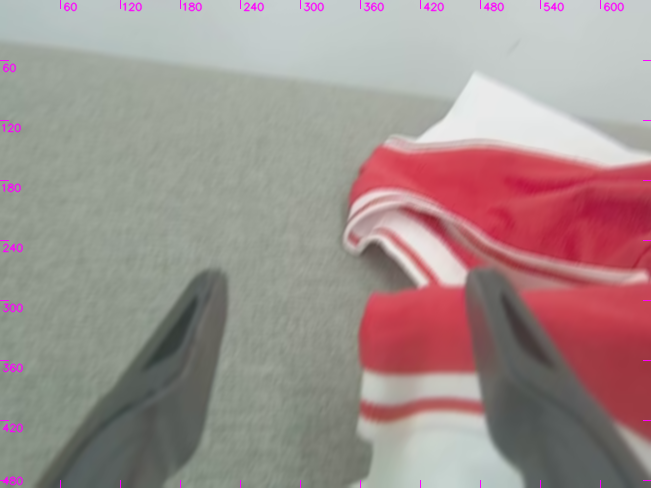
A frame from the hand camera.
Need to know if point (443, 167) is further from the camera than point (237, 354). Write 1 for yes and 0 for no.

1

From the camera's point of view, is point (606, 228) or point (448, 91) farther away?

point (448, 91)

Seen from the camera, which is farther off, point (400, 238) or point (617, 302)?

point (400, 238)

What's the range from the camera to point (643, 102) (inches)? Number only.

23.9

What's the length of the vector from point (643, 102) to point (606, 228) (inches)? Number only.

17.8

